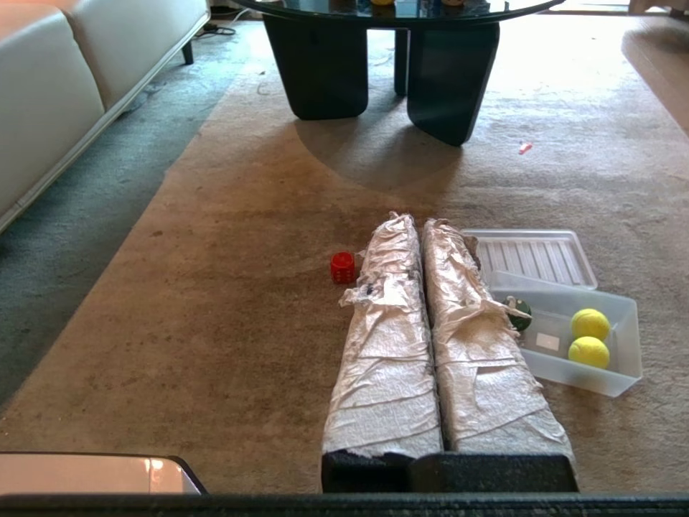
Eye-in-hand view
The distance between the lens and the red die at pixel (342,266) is 0.95 metres.
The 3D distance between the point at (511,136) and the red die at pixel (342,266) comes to 0.77 metres.
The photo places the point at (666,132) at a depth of 1.37 metres.
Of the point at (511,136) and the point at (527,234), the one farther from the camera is the point at (511,136).
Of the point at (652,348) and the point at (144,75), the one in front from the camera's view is the point at (652,348).
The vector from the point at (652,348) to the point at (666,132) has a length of 0.90 metres.
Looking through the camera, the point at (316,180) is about 1.25 metres away.
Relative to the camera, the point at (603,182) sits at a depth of 1.19 metres.
